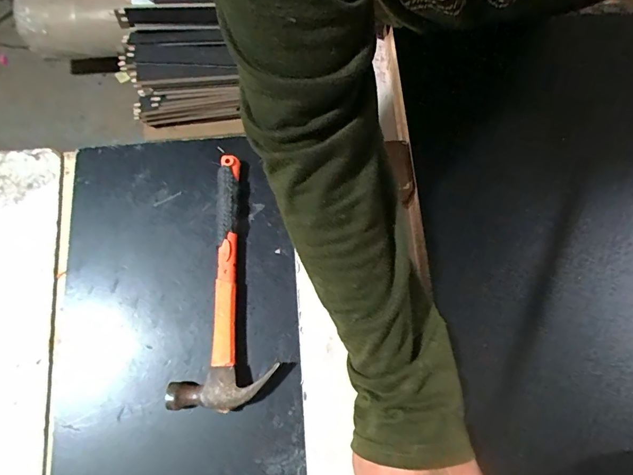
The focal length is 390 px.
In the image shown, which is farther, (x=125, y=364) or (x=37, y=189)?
(x=37, y=189)

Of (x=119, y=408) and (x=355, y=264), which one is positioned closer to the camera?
(x=355, y=264)

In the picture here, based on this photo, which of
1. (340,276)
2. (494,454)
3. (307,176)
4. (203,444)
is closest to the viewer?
(307,176)

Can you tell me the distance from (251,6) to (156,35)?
1.081 meters

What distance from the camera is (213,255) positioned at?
418mm

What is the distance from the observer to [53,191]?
1.407 feet

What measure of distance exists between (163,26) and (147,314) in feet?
3.361

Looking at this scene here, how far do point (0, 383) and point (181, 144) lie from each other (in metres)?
0.294

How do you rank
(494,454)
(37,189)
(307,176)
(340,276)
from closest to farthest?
(307,176) → (340,276) → (494,454) → (37,189)

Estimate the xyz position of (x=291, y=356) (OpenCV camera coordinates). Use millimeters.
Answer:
(-25, 118, 392)

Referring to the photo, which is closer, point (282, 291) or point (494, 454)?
point (494, 454)

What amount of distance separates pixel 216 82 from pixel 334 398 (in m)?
1.050

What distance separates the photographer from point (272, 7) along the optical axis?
0.205 metres

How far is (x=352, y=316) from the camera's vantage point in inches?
11.74

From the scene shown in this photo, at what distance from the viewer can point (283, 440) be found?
36.7 centimetres

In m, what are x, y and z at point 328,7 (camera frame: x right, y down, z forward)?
(0.006, -0.121, 0.206)

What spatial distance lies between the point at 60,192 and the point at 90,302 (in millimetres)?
131

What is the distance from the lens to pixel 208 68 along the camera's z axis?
114.1 cm

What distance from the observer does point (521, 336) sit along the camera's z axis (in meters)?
0.345

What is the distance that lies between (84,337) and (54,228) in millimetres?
130

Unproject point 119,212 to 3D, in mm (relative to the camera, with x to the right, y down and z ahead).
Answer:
(-213, -27, 429)

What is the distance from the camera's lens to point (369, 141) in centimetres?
27.7

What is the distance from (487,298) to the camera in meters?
0.366
